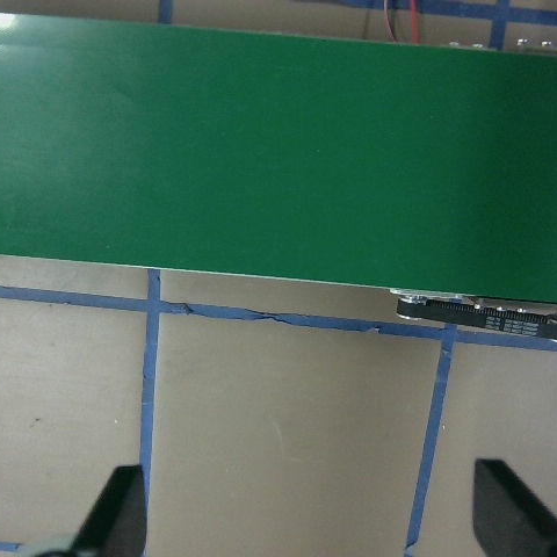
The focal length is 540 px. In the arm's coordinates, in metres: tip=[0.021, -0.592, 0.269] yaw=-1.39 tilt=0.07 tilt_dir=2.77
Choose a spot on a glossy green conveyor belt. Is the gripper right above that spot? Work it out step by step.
Glossy green conveyor belt: pixel (109, 142)
Spot straight below the gripper: (294, 300)
Error right in the picture ≈ -0.115 m
Error up in the picture ≈ 0.118 m
Picture right, in the arm's axes = (cos(yaw), sin(yaw)) = (cos(-1.39), sin(-1.39)) = (0.180, -0.984)
Picture up, in the arm's axes = (-sin(yaw), cos(yaw)) = (0.984, 0.180)
Move = error right * picture right + error up * picture up = -0.115 * (0.180, -0.984) + 0.118 * (0.984, 0.180) = (0.095, 0.134) m
Goal = tip + move = (0.021, -0.592) + (0.095, 0.134) = (0.116, -0.458) m
Length of the move = sqrt(0.095^2 + 0.134^2) = 0.164 m
Lined up (within 0.02 m)? 0.164 >= 0.02, so no
